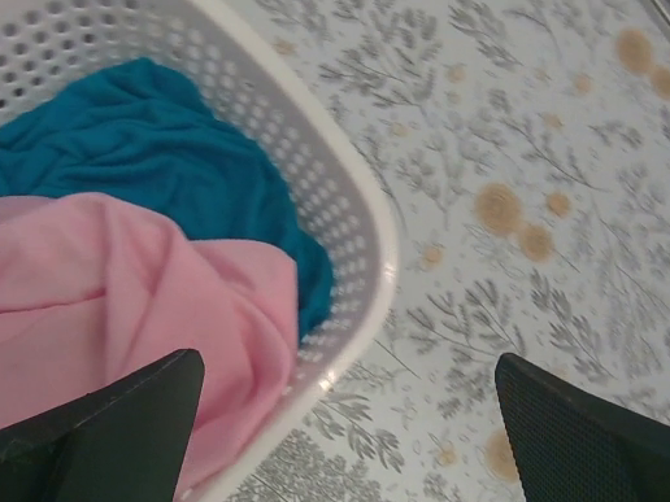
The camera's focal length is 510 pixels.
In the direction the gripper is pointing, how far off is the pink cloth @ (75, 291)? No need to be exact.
0.07m
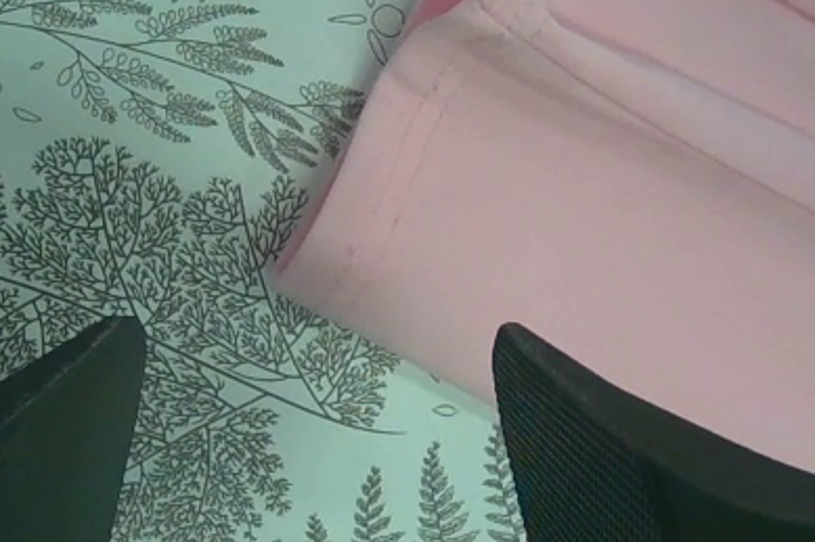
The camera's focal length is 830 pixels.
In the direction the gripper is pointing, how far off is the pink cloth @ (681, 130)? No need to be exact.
0.08m
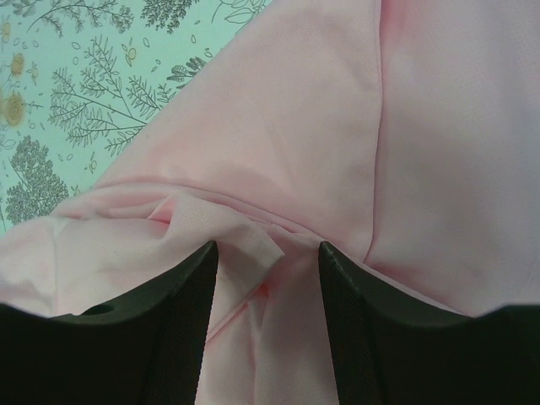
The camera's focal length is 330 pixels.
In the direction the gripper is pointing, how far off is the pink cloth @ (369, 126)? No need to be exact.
0.04m
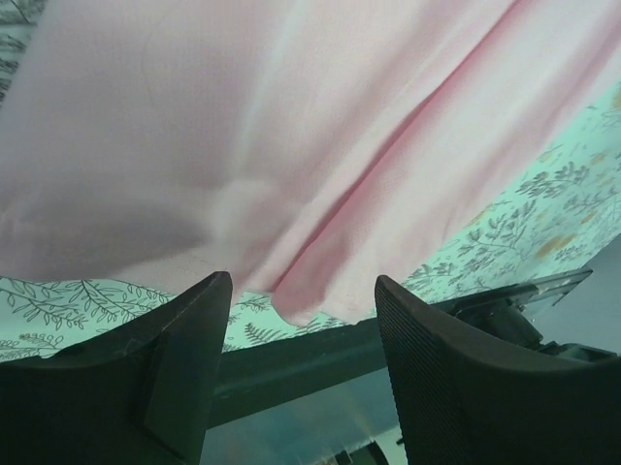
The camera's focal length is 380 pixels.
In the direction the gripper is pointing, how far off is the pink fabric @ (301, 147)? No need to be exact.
0.05m
